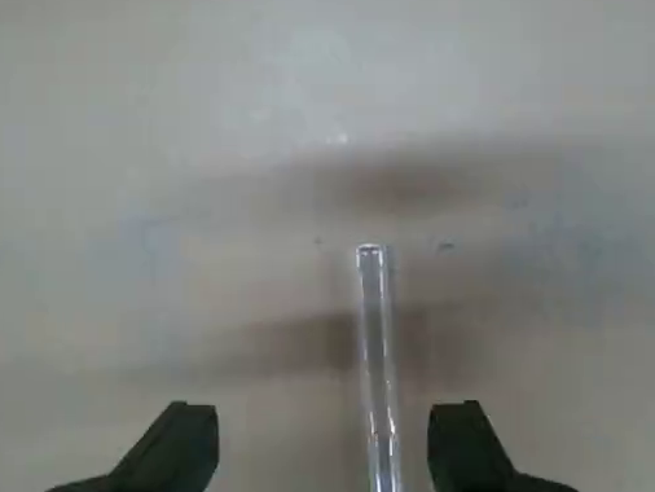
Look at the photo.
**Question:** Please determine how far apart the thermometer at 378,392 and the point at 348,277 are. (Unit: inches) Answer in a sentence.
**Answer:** The direct distance between the thermometer at 378,392 and the point at 348,277 works out to 2.5 in.

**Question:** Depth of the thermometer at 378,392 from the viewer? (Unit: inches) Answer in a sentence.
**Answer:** From the lens, the thermometer at 378,392 is about 10.0 in away.

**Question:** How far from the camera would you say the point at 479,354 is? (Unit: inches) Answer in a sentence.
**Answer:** The point at 479,354 appears at a camera distance of 9.7 in.

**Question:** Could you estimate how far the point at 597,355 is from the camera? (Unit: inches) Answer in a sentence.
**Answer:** The point at 597,355 lies at roughly 9.4 in from the camera.

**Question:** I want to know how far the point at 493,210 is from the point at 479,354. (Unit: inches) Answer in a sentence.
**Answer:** The point at 493,210 and the point at 479,354 sit about 2.8 in from each other.

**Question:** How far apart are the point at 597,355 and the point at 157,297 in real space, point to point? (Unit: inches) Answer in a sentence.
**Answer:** Measured point to point, the point at 597,355 and the point at 157,297 are 8.8 in apart.

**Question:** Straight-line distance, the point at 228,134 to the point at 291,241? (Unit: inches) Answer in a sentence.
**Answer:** Taking depth into account, the point at 228,134 and the point at 291,241 are 2.3 in apart.

